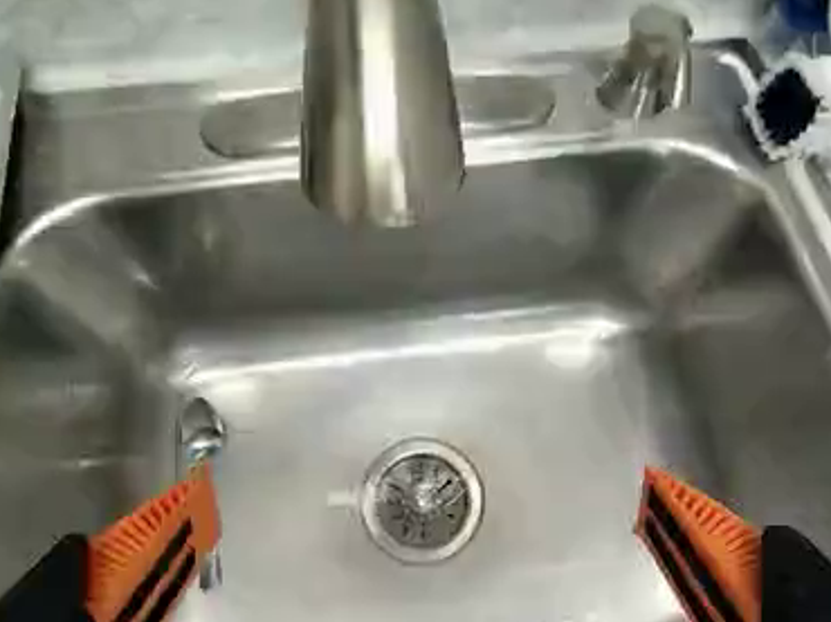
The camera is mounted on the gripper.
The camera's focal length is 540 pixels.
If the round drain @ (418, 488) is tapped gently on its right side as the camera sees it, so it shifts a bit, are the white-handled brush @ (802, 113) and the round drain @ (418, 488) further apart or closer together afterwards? further apart
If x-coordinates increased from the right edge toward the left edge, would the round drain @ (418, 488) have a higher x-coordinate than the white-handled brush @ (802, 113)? yes
